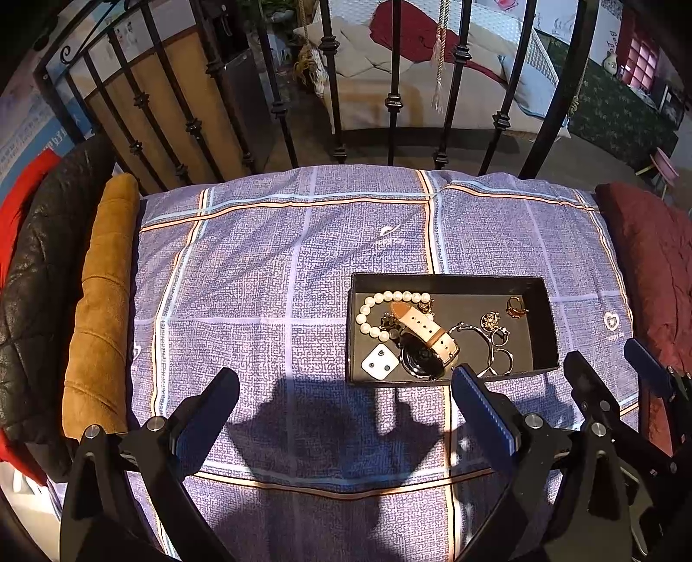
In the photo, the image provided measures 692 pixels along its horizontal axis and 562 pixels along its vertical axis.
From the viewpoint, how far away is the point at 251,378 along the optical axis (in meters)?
0.233

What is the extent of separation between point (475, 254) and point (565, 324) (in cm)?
14.5

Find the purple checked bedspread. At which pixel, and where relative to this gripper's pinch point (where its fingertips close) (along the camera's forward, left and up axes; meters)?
[260,281], offset (0.141, 0.090, 0.045)

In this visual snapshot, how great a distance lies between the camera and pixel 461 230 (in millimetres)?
293

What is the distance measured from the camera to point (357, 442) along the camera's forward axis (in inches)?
8.17

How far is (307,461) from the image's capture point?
199 mm

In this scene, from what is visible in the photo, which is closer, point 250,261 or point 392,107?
point 250,261

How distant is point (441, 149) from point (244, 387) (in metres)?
0.583

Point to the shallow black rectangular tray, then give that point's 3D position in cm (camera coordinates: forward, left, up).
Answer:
(546, 320), at (21.1, -20.3, -3.0)

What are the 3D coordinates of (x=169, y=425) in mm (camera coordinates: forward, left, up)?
(63, 56, -43)

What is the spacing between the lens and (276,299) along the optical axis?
26.6 centimetres

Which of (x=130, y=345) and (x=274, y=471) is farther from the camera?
(x=130, y=345)

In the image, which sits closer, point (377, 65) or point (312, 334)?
point (312, 334)

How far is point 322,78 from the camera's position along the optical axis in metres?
0.786

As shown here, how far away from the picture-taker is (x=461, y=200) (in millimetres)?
302

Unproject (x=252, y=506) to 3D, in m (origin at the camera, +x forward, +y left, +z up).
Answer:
(0.173, 0.085, -0.198)

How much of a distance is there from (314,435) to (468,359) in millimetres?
163

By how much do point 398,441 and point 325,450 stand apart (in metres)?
0.065

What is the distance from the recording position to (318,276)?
27.6 cm
